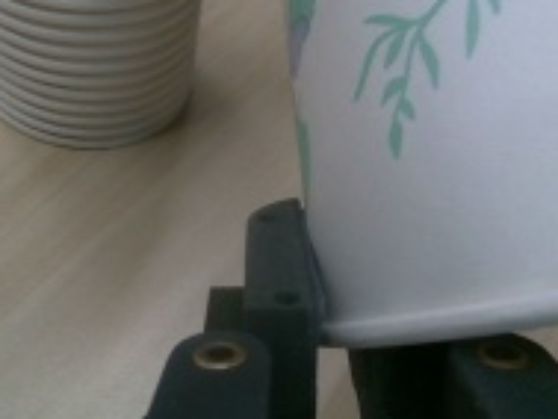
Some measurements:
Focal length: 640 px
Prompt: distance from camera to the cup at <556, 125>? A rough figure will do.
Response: Close to 7 cm.

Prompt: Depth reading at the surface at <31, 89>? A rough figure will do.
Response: Its depth is about 19 cm.

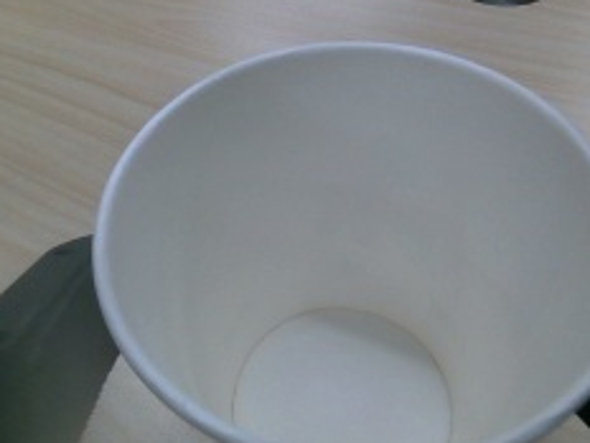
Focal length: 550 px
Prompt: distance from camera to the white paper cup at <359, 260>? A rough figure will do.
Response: Close to 12 cm.

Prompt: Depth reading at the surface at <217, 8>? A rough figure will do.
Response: Its depth is about 27 cm.

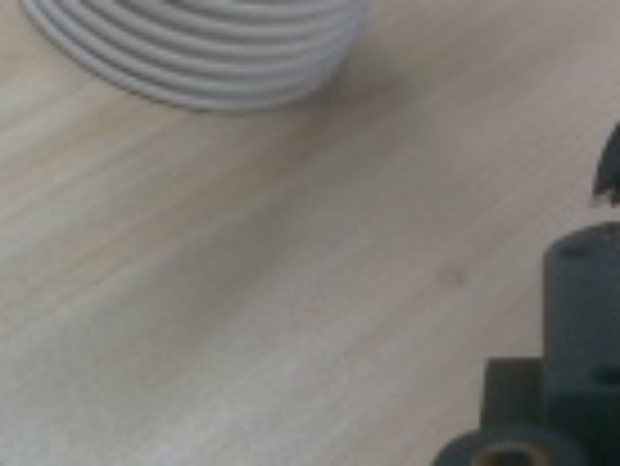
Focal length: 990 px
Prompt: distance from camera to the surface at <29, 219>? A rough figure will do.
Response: Close to 19 cm.

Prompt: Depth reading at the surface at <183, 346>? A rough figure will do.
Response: Its depth is about 18 cm.

